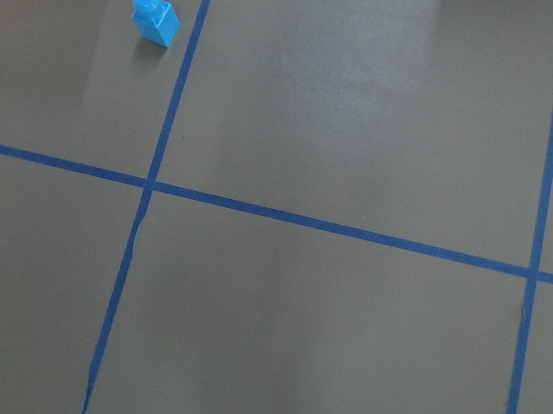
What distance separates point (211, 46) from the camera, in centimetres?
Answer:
46.0 cm, roughly.
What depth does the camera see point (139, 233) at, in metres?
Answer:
0.431 m from the camera.
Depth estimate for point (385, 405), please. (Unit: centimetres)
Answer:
Roughly 39.8 cm from the viewpoint.
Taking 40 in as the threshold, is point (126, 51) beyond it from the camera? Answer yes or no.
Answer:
no
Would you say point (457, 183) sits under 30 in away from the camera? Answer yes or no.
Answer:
yes
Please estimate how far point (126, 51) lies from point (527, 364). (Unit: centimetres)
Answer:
About 52.8 cm, straight-line.
